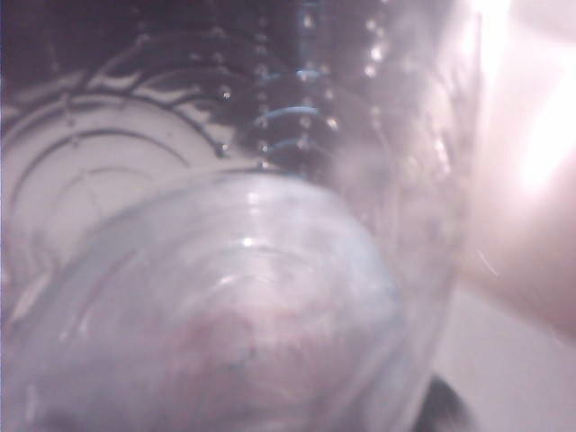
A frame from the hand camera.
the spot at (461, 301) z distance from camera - 32.2cm
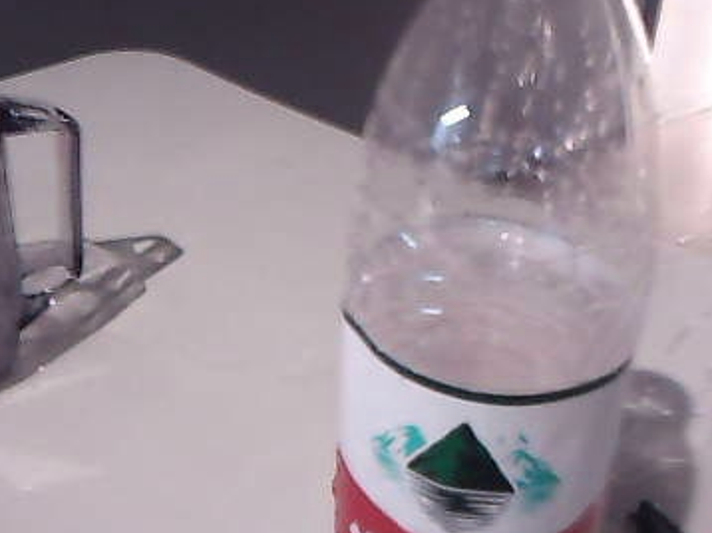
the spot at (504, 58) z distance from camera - 16.0cm
